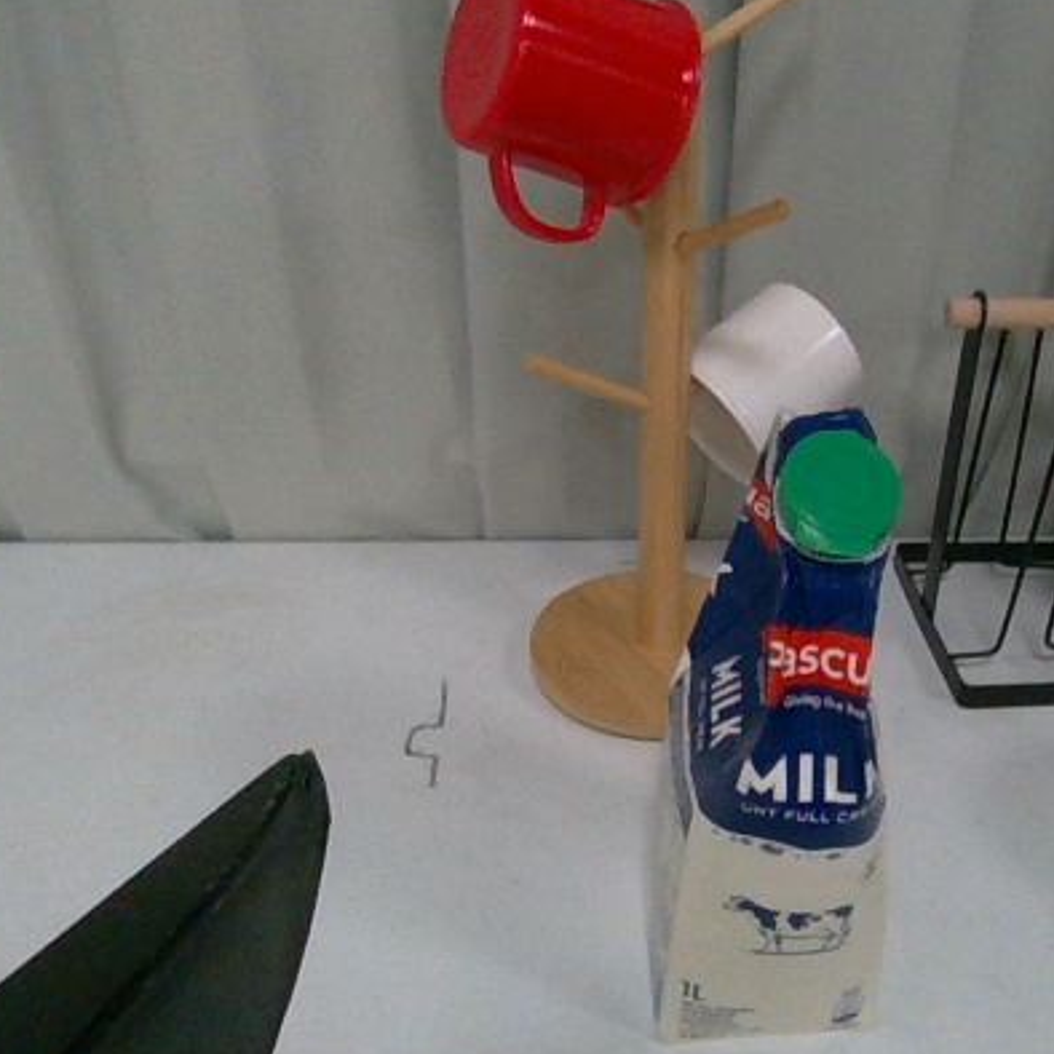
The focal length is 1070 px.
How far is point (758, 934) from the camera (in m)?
0.31
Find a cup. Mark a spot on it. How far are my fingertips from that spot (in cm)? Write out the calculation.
Where the fingertips would meet: pixel (741, 766), depth ≈ 10.2 cm
Cup: pixel (573, 70), depth ≈ 34.7 cm
Forward = object depth − fingertip depth = 34.7 − 10.2 = 24.5 cm
Right of the fingertips ≈ -3.3 cm
Down from the fingertips ≈ -17.5 cm
Straight-line distance = √(forward² + right² + down²) = √(24.5² + (-3.3)² + (-17.5)²) = 30.3 cm
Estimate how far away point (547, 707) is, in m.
0.50
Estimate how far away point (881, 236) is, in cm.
51.1
